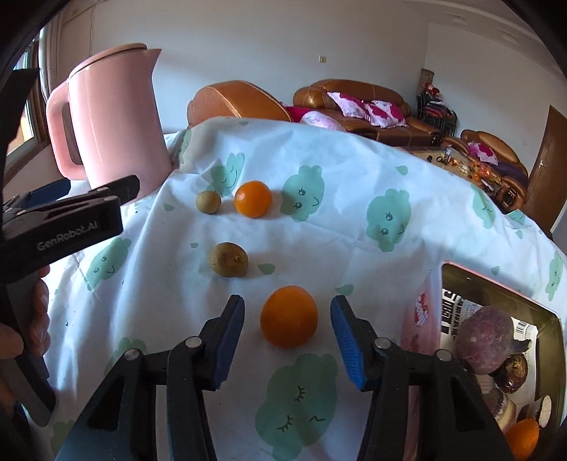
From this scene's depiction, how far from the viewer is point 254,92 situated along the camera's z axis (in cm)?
96.6

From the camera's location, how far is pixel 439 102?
2.400 m

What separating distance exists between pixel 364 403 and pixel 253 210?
7.24 inches

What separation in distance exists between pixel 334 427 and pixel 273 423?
35 millimetres

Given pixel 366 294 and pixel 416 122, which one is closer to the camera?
pixel 366 294

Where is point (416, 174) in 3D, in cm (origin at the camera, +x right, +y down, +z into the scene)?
(13.5, -7.2, 18.9)

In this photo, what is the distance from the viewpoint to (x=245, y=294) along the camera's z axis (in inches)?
6.05

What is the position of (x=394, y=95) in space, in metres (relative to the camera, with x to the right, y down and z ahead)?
(1.662, -2.270, 2.442)

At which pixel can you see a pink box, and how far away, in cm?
(418, 319), 11.4 cm

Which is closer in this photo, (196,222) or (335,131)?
(196,222)

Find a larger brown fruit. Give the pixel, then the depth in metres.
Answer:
(228, 264), 0.153 metres

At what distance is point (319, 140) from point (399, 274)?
0.544ft

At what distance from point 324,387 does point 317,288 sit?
74 mm

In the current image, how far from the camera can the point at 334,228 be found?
206mm

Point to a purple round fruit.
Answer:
(484, 340)

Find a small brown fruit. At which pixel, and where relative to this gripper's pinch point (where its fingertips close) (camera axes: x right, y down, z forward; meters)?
[208, 202], offset (-0.079, -0.079, 0.078)

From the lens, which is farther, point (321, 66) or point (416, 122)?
point (416, 122)

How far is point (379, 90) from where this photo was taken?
2290 mm

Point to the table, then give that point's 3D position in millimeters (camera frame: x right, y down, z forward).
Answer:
[354, 170], at (71, -77, 210)

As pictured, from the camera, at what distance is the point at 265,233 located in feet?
0.655

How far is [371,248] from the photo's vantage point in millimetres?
187

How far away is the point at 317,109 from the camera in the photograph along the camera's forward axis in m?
1.926

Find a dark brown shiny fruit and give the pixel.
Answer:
[514, 372]
